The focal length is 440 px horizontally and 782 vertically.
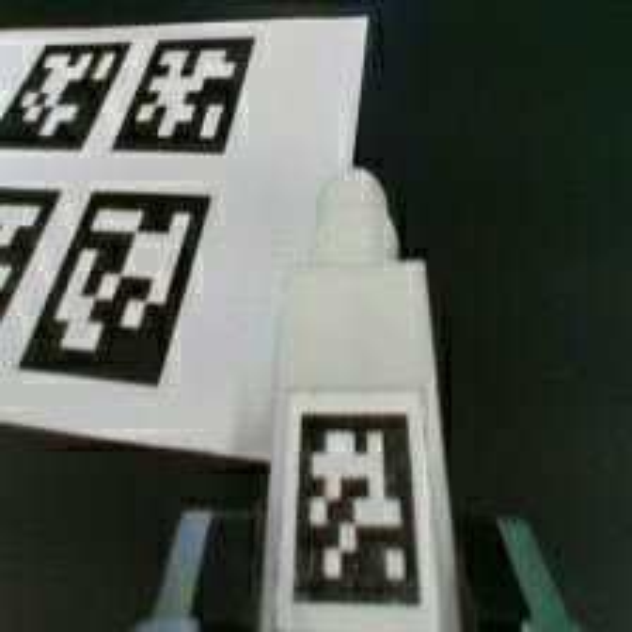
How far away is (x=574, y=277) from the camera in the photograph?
0.13 m

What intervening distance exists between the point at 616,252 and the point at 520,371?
0.04 m

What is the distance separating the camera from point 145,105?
0.617 ft

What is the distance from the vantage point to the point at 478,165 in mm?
150

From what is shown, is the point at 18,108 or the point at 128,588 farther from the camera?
the point at 18,108

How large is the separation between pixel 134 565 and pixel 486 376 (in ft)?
0.30

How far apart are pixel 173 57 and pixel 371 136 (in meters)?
0.10

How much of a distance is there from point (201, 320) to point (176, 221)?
0.03m

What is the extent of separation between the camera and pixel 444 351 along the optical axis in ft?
0.40

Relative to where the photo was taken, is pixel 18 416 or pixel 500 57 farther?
pixel 500 57

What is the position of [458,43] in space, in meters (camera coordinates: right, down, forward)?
(0.056, -0.061, 0.181)

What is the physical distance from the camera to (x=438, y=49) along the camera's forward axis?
0.593ft

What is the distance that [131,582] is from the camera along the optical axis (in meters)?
0.11

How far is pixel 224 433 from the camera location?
119mm

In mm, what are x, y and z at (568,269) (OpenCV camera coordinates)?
(71, -7, 128)

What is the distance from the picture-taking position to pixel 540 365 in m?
0.12

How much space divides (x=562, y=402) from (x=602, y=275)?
3.0 centimetres

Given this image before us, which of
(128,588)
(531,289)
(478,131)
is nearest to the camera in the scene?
(128,588)

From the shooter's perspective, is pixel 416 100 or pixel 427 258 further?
pixel 416 100

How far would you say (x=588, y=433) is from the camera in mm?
108

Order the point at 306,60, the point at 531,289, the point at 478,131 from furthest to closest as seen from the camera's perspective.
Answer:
the point at 306,60 > the point at 478,131 > the point at 531,289

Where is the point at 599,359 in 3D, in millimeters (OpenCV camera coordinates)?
(72, 7, 116)

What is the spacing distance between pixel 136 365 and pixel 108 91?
0.10 metres
